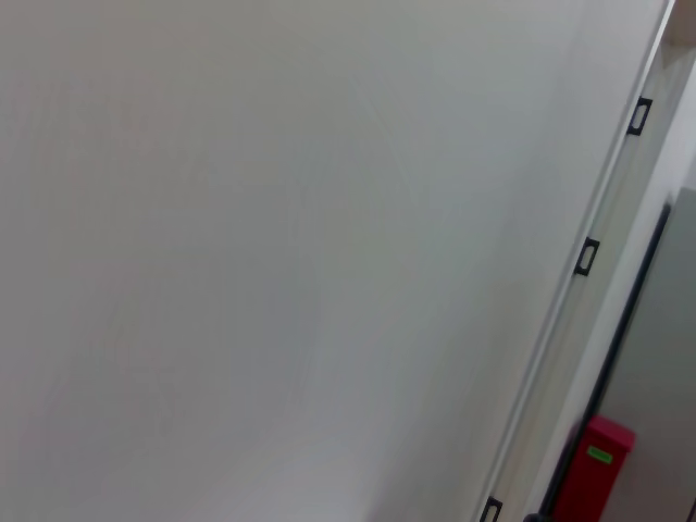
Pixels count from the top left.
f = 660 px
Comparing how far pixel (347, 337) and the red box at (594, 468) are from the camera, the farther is the red box at (594, 468).
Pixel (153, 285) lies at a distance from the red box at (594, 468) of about 2.72 metres.
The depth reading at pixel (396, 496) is 0.83 metres.
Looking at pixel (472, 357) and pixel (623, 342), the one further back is pixel (623, 342).
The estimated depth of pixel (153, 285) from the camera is 0.37 metres.
